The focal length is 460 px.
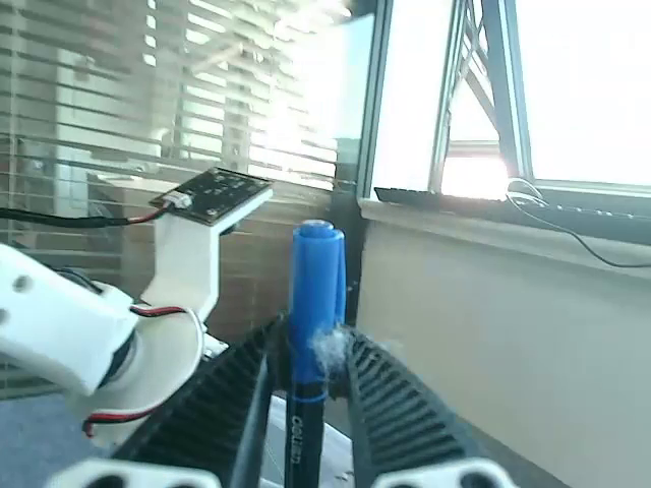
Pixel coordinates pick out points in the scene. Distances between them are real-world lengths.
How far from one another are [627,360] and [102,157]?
0.651 metres

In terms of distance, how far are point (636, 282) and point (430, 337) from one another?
0.942 ft

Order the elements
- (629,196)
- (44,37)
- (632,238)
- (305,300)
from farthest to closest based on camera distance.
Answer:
(629,196) → (44,37) → (632,238) → (305,300)

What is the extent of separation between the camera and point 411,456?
0.082m

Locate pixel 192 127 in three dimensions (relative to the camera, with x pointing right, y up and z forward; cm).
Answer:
(-20.8, 16.7, 65.7)

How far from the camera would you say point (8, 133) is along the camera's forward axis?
535 mm

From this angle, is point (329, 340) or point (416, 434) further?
point (329, 340)

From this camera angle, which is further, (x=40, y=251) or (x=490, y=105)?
(x=490, y=105)

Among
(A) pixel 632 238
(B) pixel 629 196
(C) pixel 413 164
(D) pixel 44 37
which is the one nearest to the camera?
(A) pixel 632 238

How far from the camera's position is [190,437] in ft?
0.276

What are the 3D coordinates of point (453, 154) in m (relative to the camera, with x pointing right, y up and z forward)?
(0.235, 0.185, 0.936)

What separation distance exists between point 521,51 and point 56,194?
84.7cm

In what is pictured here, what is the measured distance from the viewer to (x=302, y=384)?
0.389 ft

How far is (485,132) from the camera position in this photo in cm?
101.0

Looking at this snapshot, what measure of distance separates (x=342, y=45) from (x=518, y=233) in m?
0.441

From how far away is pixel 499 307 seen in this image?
573mm

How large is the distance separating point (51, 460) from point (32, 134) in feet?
1.207

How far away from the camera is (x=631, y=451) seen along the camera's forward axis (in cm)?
45.2

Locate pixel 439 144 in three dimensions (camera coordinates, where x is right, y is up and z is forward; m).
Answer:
(0.198, 0.194, 0.894)

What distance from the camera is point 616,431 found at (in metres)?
0.464

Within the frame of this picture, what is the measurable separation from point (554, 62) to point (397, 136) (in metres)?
0.327

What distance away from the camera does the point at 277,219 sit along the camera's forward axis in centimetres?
74.0

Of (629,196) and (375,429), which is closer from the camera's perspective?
(375,429)
